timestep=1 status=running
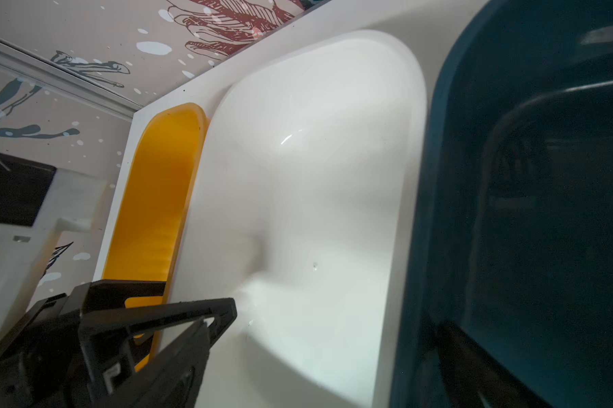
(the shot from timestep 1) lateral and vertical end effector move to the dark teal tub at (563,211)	right by 11.0cm, up by 3.6cm
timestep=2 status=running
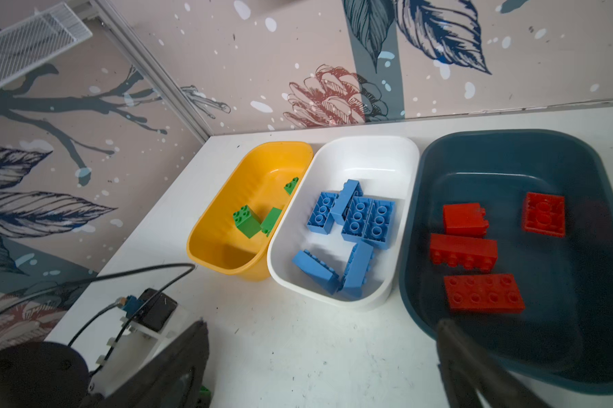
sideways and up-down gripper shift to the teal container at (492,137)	right by 21.7cm, up by 2.3cm
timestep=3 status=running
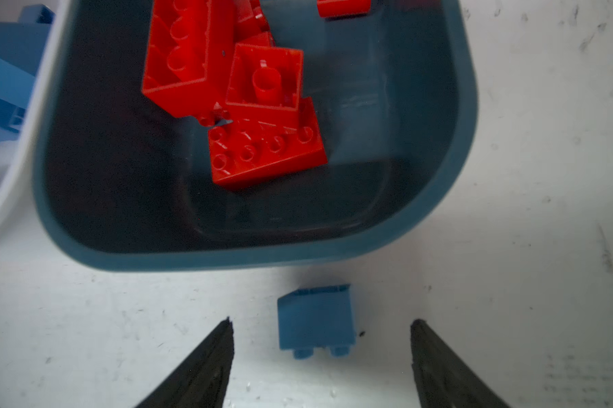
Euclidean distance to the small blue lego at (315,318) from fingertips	0.6cm
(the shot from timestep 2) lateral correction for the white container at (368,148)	right
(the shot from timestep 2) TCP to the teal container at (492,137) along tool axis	22.7cm
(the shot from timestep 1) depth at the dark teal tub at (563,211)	10.4cm
